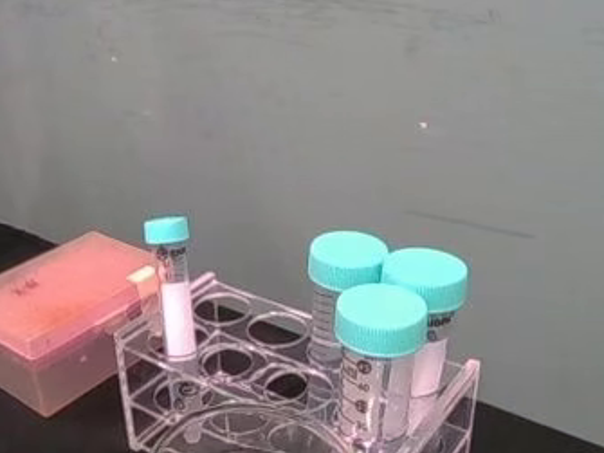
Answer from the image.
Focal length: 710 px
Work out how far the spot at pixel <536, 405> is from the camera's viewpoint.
0.726 m
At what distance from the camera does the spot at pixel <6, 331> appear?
0.380 m
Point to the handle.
Not in view
